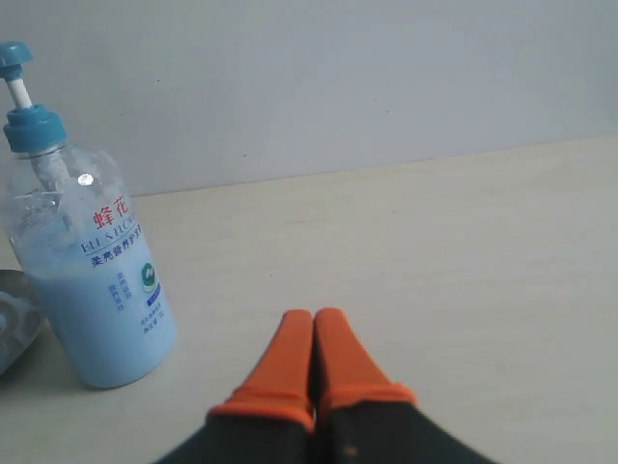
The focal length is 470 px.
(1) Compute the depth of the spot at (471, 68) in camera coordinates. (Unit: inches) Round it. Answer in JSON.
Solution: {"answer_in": 25}
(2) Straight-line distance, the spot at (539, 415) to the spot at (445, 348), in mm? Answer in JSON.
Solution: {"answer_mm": 80}
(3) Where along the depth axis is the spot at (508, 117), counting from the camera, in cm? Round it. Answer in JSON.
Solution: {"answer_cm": 67}
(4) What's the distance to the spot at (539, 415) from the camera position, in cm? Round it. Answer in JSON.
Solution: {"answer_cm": 32}
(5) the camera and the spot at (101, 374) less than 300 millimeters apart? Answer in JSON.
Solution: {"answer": false}
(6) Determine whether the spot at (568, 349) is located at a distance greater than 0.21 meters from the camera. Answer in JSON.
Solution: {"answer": true}
